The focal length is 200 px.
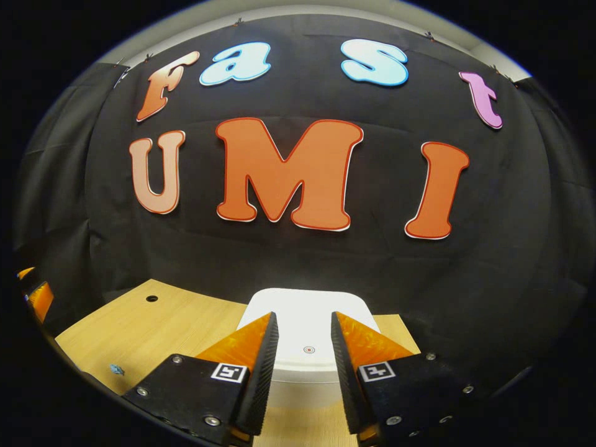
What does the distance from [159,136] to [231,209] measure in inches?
14.72

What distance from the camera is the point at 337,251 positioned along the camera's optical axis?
20.00 inches

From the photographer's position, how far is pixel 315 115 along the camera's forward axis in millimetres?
386

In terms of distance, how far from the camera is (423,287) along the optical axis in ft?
1.677

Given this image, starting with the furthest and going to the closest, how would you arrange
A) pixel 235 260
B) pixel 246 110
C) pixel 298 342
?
pixel 235 260 > pixel 246 110 > pixel 298 342

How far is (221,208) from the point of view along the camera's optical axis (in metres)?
0.504

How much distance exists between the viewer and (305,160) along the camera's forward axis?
42.6 cm

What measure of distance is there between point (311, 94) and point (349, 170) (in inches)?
8.96

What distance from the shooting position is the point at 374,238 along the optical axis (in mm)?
479

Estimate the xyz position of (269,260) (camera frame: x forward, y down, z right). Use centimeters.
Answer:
(55.0, 11.8, -8.0)

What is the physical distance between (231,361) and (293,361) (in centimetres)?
15.3

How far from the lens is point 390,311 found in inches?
22.39

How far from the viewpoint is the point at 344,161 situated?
0.415m

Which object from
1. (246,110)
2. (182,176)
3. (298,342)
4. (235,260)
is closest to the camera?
(298,342)

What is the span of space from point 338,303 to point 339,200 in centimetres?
26.0

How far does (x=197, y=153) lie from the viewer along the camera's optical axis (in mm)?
453

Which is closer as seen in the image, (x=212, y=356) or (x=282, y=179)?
(x=212, y=356)

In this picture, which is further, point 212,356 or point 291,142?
point 291,142

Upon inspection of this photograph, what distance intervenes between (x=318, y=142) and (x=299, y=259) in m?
0.343

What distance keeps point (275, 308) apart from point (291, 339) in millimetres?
79

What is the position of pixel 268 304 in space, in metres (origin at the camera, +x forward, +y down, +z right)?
(0.301, 0.151, -0.049)

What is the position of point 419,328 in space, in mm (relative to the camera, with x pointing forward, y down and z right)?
(563, 461, 472)

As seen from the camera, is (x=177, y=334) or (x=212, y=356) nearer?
(x=212, y=356)
